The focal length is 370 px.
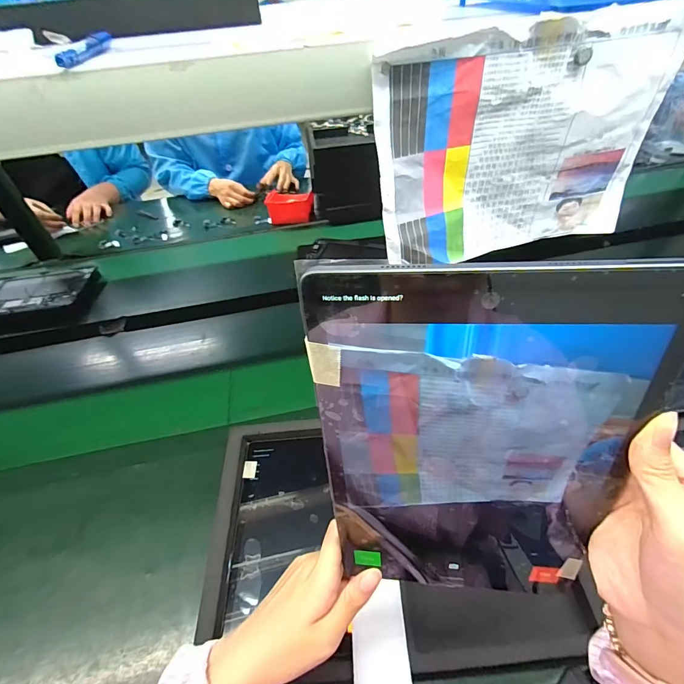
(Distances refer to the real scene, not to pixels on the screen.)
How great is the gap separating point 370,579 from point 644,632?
157 mm

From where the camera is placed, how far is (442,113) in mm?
337

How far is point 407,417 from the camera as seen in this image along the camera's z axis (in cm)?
19.5

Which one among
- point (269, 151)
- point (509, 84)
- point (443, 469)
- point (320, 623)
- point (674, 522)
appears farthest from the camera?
point (269, 151)

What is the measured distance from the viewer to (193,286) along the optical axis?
1040 mm

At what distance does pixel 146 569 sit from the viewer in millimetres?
445

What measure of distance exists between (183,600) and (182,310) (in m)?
0.60

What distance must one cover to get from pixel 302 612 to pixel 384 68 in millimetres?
418

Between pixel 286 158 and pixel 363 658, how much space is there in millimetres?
1390

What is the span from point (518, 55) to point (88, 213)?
1255 millimetres

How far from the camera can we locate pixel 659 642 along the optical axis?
166mm

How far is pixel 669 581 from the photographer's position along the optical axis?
0.15 metres

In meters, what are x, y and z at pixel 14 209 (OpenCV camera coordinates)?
(-0.732, -0.293, 0.878)

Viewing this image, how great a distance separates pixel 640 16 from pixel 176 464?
70.3cm

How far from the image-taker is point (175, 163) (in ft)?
4.23

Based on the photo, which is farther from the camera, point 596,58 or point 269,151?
point 269,151

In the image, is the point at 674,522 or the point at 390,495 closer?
the point at 674,522

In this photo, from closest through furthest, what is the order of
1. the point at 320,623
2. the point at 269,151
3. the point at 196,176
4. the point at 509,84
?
1. the point at 320,623
2. the point at 509,84
3. the point at 196,176
4. the point at 269,151

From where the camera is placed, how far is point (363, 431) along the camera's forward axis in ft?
0.67

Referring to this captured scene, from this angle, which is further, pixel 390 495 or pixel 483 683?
pixel 483 683

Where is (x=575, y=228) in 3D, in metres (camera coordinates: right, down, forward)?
(0.294, -0.140, 0.452)

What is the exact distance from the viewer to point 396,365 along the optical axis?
0.18m

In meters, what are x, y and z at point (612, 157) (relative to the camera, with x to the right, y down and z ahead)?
(0.296, -0.200, 0.394)
